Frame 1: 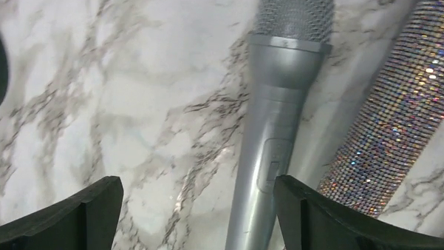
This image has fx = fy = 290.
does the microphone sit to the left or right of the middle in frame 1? Right
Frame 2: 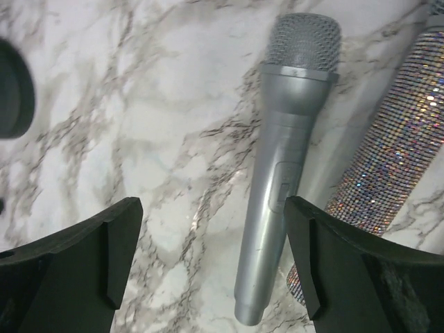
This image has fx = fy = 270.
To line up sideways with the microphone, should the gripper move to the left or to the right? Right
